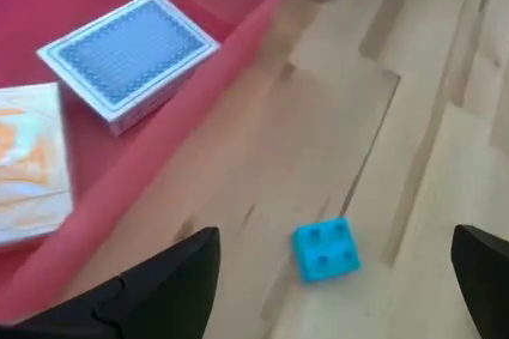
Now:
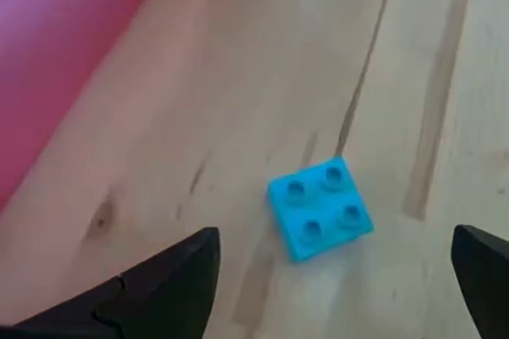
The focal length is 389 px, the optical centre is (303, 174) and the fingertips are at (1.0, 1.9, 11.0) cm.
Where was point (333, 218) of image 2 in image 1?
[337, 256]
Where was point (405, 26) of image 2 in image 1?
[396, 133]
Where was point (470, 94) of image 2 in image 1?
[435, 185]
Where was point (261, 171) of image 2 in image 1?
[289, 220]
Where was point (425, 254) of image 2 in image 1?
[392, 290]
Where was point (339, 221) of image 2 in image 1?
[340, 259]
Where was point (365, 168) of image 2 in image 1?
[361, 226]
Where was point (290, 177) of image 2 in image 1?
[311, 226]
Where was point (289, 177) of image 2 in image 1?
[310, 226]
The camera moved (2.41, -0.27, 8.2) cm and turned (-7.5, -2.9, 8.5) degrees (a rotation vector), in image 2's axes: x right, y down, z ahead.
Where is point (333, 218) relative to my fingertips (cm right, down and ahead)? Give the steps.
Match in image 1: (337, 256)
Lens distortion: small
With the camera's turn undone = (337, 256) rotated by (7.5, 2.9, -8.5) degrees = (364, 197)
Parallax in x = 364 - 333 = 31 px
Pixels from centre = 364 - 303 = 61 px
Depth = (focal length * move right - pixels from centre * move ahead) / parallax = (389 * 2.41 - 61 * 8.2) / 31 = (937.49 - 500.2) / 31 = 437.29 / 31 = 14.1 cm
Right of the camera = (x - centre x) * depth / focal length = (333 - 303) * 14.1 / 389 = 1.1 cm
Down from the camera = (y - centre y) * depth / focal length = (218 - 174) * 14.1 / 389 = 1.6 cm
From the fingertips = (right, down, depth) - fingertips = (1.1, 1.6, 14.1) - (1.0, 1.9, 11.0) = (0.1, -0.3, 3.1) cm
Between the fingers? no
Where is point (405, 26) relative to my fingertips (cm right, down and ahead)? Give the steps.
Match in image 1: (396, 133)
Lens distortion: small
With the camera's turn undone = (396, 133) rotated by (7.5, 2.9, -8.5) degrees = (408, 64)
Parallax in y = 64 - 26 = 38 px
Pixels from centre = 64 - 174 = -110 px
Depth = (focal length * move down - pixels from centre * move ahead) / parallax = (389 * (-0.27) - (-110) * 8.2) / 38 = (-105.03 - (-902)) / 38 = 796.97 / 38 = 21.0 cm
Right of the camera = (x - centre x) * depth / focal length = (405 - 303) * 21.0 / 389 = 5.5 cm
Down from the camera = (y - centre y) * depth / focal length = (26 - 174) * 21.0 / 389 = -8.0 cm
From the fingertips = (right, down, depth) - fingertips = (5.5, -8.0, 21.0) - (1.0, 1.9, 11.0) = (4.5, -9.9, 10.0) cm
Between the fingers? no
